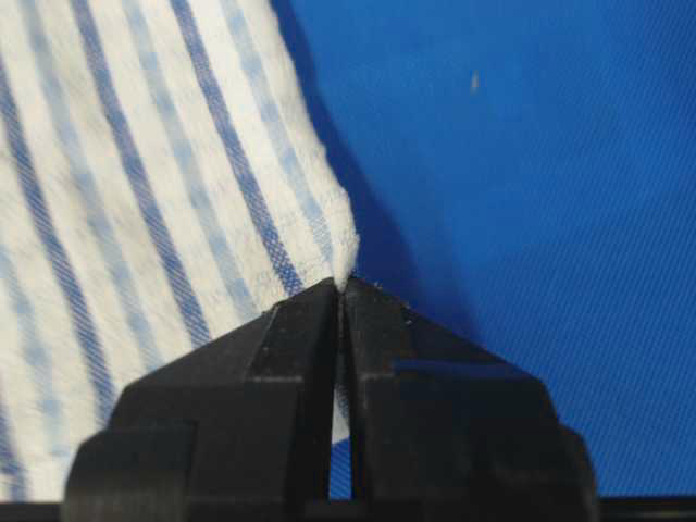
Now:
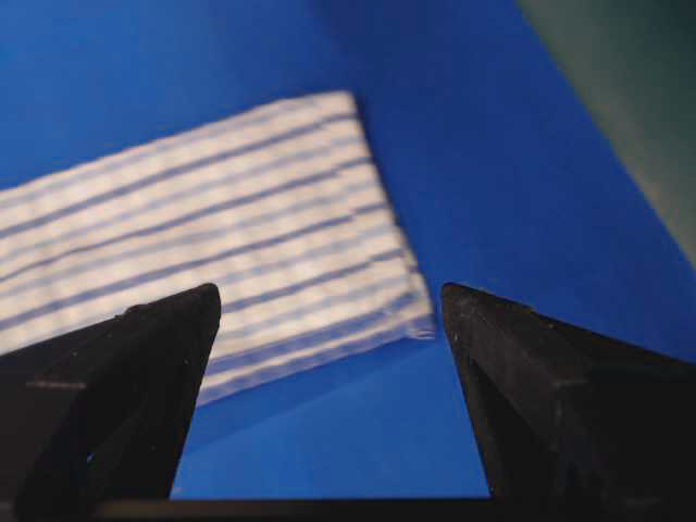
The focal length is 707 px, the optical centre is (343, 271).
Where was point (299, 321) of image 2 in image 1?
out of view
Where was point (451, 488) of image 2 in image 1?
out of view
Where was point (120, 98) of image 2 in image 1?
out of view
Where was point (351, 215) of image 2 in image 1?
out of view
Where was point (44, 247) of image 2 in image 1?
out of view
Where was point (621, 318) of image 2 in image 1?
out of view
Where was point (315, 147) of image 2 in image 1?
out of view
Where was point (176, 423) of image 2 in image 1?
on the gripper
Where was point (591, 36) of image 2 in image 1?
out of view
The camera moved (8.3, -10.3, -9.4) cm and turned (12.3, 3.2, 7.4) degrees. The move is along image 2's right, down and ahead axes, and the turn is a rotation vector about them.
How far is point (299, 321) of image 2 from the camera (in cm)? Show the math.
In image 1: out of view, so can't triangulate
Depth ≈ 32.5 cm
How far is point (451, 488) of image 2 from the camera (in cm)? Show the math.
In image 1: out of view, so can't triangulate
Depth ≈ 29.5 cm
